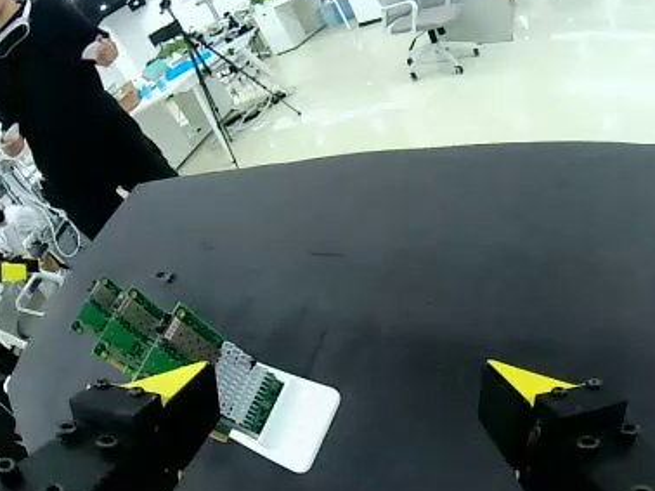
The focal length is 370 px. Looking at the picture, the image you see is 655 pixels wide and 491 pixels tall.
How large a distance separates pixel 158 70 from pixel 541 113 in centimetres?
283.7

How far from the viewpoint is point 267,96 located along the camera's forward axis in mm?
3405

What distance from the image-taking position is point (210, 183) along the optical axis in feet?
2.228

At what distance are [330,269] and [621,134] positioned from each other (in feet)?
5.552

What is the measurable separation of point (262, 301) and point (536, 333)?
0.281 m

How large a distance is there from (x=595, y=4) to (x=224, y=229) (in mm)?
3795

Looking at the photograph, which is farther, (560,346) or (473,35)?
(473,35)

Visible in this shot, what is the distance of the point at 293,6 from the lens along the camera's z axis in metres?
4.347

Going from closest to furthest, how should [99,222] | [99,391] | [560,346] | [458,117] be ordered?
[99,391]
[560,346]
[99,222]
[458,117]

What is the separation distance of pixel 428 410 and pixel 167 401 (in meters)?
0.219

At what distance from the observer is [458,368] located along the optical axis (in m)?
0.254

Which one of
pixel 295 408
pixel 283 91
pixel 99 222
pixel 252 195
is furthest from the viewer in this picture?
pixel 283 91

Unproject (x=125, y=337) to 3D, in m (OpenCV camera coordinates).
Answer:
(-0.156, 0.070, 0.244)

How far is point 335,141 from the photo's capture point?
228.0cm

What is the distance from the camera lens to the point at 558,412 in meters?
0.060

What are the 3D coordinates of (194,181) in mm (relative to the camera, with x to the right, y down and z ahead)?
(-276, -131, 718)

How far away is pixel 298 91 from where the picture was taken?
3280mm

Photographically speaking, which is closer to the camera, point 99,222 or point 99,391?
point 99,391

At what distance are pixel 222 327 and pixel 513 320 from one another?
308 millimetres

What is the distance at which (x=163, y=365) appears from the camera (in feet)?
0.659

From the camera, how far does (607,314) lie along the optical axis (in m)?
0.213

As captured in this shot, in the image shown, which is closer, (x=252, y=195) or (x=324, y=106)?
(x=252, y=195)

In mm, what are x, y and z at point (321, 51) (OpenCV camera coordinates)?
(-112, -2323, 3963)
